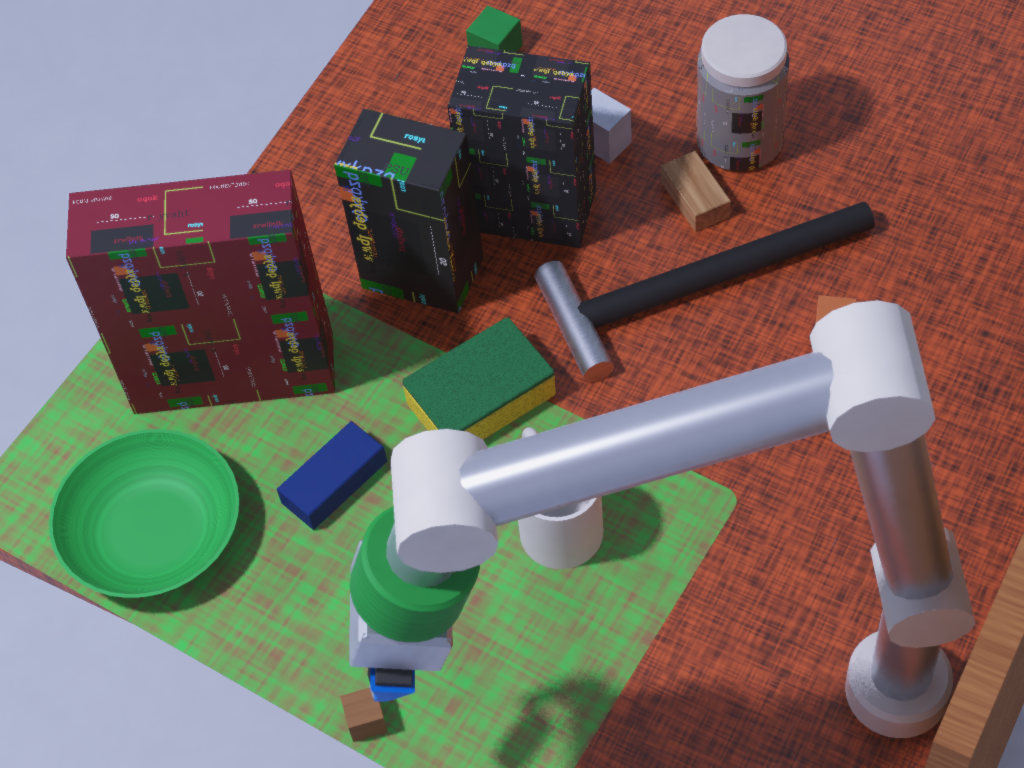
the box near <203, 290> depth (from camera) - 1.49 m
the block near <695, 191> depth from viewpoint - 1.68 m
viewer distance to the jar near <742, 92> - 1.63 m
